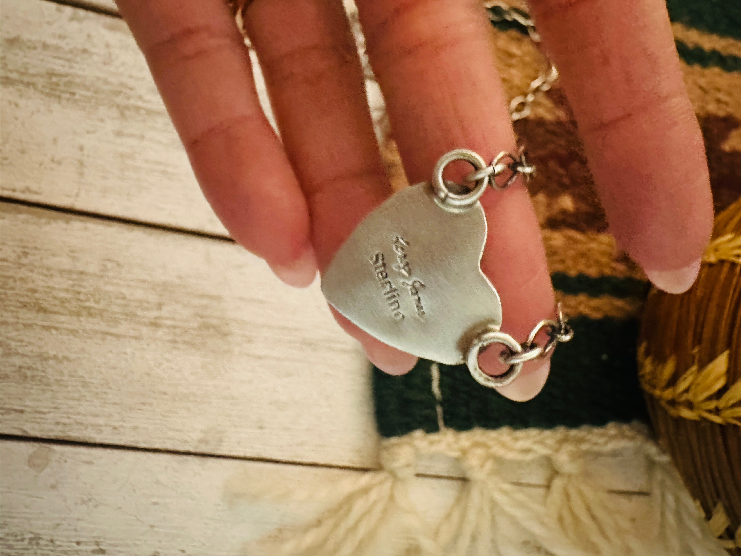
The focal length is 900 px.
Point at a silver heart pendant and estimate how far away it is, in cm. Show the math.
Position in the image: (435, 273)
Opposite edges: (393, 196), (495, 387)
Size in the image = √((495 − 393)² + (387 − 196)²) = 217 px
True size ≈ 2.7 cm
Distance = focal length × true size / size in the image = 900 × 2.7 / 217 = 11.2 cm
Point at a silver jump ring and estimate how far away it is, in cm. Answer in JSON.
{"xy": [447, 193], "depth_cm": 10.8}
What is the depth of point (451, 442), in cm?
14.2
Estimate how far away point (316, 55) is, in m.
0.12
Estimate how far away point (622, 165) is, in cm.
11.1
